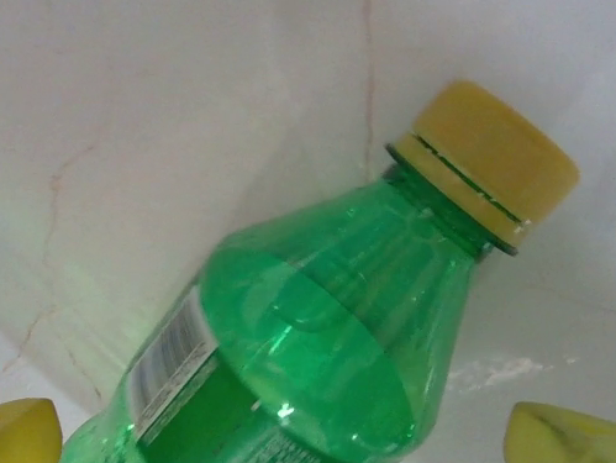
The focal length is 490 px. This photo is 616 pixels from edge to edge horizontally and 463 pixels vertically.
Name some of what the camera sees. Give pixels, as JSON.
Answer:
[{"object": "green bottle", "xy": [316, 375]}]

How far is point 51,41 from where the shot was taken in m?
0.146

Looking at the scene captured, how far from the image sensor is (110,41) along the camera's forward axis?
141 millimetres

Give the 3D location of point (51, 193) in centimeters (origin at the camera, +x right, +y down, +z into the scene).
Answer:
(-8.6, -1.3, 15.7)

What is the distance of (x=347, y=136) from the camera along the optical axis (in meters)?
0.130

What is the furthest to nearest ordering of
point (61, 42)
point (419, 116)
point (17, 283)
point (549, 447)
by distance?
point (17, 283), point (61, 42), point (419, 116), point (549, 447)

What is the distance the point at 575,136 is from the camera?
0.386 ft

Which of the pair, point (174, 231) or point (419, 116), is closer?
point (419, 116)

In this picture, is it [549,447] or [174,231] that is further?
[174,231]

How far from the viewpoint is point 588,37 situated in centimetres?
11.3

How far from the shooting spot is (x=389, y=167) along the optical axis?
0.127 meters

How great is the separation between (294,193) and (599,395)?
96 millimetres

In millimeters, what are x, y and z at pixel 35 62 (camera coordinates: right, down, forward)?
(-86, -53, 149)

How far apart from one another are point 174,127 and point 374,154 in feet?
0.193

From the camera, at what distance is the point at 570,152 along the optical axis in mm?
118

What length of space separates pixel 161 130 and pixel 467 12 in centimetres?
8.7

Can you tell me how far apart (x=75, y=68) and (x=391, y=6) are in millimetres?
95

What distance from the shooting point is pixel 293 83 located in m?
0.131
